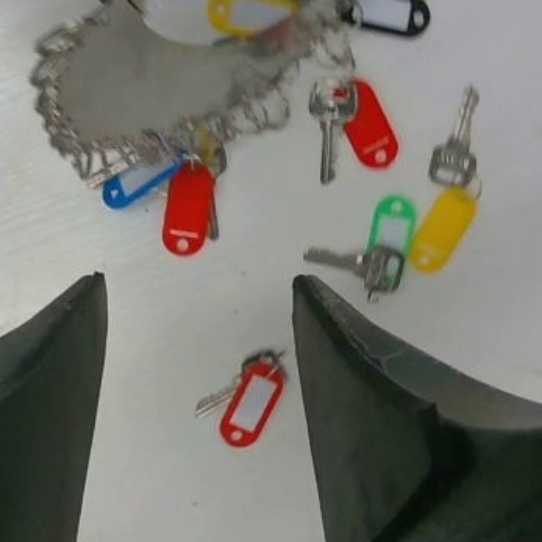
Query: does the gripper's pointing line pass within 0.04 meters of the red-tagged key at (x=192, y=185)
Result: nope
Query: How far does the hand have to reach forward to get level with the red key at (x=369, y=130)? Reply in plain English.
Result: For the fingertips to be even with the red key at (x=369, y=130), the arm must advance 0.150 meters.
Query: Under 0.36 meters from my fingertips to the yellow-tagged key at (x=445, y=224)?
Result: yep
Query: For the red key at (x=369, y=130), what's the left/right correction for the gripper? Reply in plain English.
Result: The sideways correction needed to align the end effector with the red key at (x=369, y=130) is 0.085 meters right.
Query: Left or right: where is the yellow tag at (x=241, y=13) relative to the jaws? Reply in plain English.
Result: To grasp the yellow tag at (x=241, y=13), the jaws have to slide right.
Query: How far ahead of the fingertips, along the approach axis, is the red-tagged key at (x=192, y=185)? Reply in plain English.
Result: Only counting the approach direction, the red-tagged key at (x=192, y=185) is forward of the fingertip plane by 0.125 meters.
